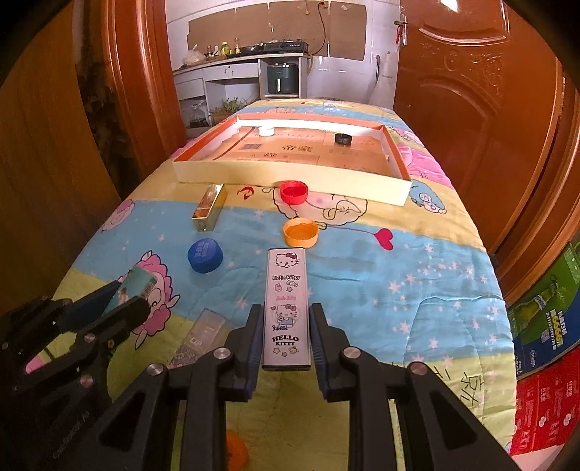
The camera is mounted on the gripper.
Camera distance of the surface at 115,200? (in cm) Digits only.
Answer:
27.0
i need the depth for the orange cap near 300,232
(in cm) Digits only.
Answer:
19.5
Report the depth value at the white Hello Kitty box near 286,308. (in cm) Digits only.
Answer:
12.0
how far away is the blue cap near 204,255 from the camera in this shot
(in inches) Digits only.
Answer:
6.9
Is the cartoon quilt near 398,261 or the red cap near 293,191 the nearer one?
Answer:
cartoon quilt
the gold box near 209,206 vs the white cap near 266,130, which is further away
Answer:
white cap
